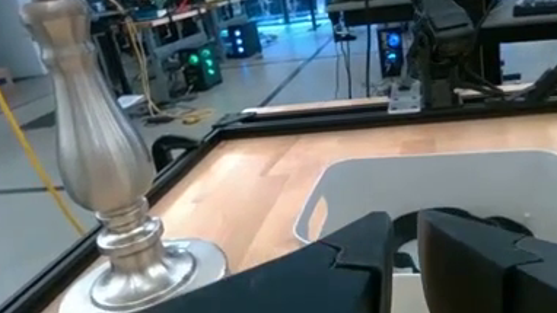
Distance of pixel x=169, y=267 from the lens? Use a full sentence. Pixel x=169, y=267 sits 0.384 meters from the camera.
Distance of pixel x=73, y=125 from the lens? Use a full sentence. Pixel x=73, y=125 sits 0.331 meters from the camera.
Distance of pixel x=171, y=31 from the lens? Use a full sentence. Pixel x=171, y=31 sits 4.470 meters from the camera.
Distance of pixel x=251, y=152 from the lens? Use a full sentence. Pixel x=251, y=152 sits 0.725 meters from the camera.
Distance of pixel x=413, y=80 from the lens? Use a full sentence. Pixel x=413, y=80 sits 0.812 meters from the camera.
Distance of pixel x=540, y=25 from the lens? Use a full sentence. Pixel x=540, y=25 sits 1.026 meters from the camera.
